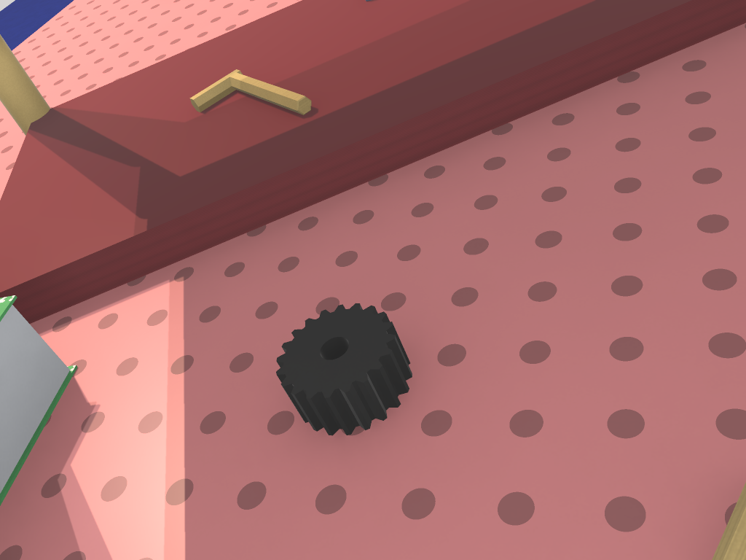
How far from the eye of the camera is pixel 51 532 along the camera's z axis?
0.200 m

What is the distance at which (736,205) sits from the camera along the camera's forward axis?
0.206 m

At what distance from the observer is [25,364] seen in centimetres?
23.4

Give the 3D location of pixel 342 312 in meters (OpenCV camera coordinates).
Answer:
(-0.008, 0.009, 0.203)

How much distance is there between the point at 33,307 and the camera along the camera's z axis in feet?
0.924

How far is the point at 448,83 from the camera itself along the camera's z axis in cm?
28.0

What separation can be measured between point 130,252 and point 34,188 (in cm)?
9.6

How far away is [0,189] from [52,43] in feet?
0.860

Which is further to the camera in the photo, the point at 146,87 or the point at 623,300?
the point at 146,87

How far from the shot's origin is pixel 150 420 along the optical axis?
0.220 metres

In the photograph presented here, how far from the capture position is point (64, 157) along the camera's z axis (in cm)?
35.7

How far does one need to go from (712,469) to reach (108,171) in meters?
0.271

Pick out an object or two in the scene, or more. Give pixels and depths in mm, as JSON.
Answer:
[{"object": "hex key", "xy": [251, 90], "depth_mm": 328}]

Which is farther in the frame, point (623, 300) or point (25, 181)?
point (25, 181)

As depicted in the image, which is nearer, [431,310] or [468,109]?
[431,310]

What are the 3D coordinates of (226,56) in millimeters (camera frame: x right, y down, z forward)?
(-77, -118, 388)

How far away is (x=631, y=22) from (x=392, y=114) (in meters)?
0.093

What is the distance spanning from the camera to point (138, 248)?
276mm
